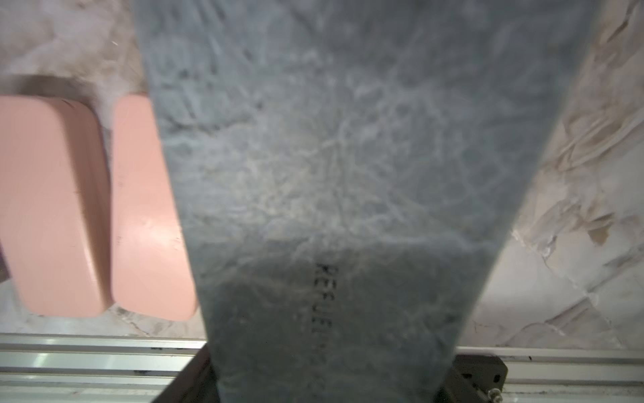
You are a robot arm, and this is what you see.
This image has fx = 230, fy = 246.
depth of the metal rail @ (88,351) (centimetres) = 23.8
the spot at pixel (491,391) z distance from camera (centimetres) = 23.1
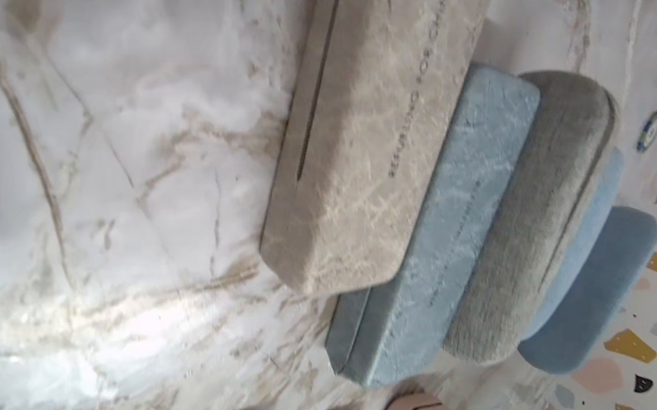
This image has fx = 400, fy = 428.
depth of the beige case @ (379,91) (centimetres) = 14.8
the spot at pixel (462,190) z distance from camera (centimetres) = 21.4
